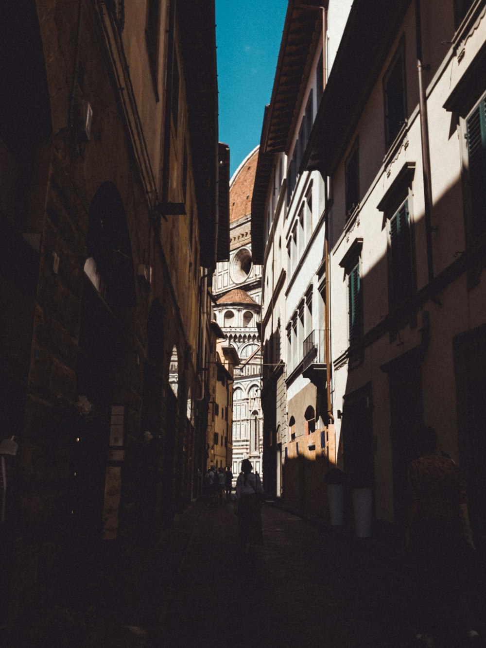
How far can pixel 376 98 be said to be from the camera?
45.5 ft

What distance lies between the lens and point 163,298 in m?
10.9

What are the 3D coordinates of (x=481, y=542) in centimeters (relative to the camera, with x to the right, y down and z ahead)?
(280, 257, 784)

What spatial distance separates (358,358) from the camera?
14.4 m

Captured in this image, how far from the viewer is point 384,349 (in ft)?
40.7

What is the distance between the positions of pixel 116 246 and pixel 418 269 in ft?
17.5

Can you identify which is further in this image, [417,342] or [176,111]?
[176,111]

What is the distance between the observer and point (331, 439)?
16484 millimetres

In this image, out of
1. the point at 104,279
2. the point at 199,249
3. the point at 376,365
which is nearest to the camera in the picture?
the point at 104,279

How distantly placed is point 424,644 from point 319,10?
19.2 metres

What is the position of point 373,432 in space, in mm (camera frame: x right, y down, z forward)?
(2565, 2140, 13141)

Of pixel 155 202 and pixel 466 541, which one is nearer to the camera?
pixel 466 541

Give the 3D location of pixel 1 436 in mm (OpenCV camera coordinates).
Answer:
(-1375, 640, 3811)

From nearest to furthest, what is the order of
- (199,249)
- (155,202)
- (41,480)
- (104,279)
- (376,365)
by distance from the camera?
(41,480)
(104,279)
(155,202)
(376,365)
(199,249)

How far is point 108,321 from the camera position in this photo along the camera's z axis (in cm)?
743

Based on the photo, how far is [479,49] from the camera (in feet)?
27.0

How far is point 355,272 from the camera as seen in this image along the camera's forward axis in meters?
14.9

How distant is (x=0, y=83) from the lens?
4059mm

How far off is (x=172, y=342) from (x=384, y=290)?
4204 mm

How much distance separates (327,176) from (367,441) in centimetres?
806

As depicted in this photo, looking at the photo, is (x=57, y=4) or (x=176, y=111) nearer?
(x=57, y=4)

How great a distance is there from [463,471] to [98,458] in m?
4.60

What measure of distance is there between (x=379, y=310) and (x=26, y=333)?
9.74 metres
